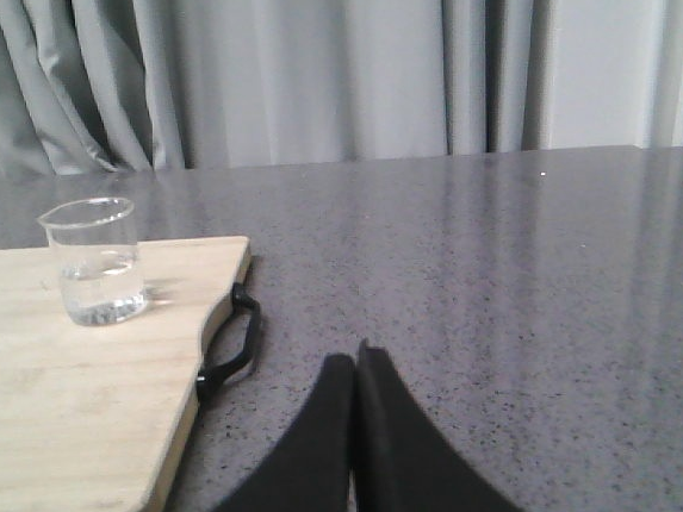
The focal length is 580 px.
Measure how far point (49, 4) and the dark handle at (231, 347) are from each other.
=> Around 0.55 m.
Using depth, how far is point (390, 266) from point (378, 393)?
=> Around 0.34 m.
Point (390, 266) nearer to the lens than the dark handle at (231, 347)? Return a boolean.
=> False
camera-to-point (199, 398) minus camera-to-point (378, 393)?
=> Around 0.19 m.
